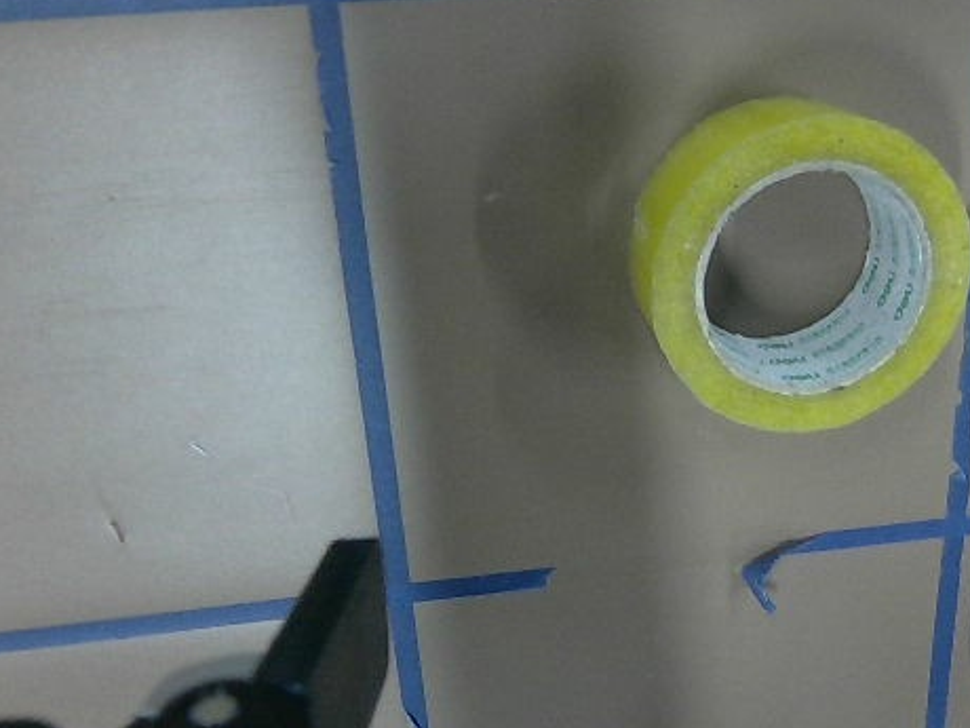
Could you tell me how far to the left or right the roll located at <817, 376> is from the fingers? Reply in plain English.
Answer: About 58 mm right, I think.
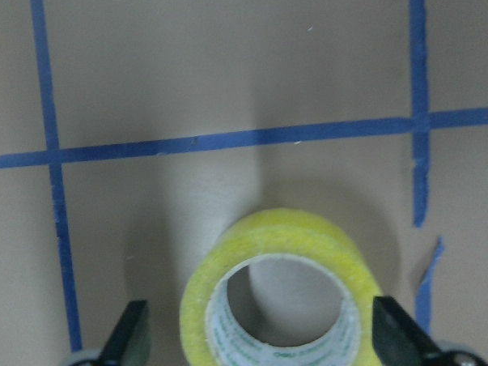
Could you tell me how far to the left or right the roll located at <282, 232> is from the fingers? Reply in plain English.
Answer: About 14 mm right, I think.
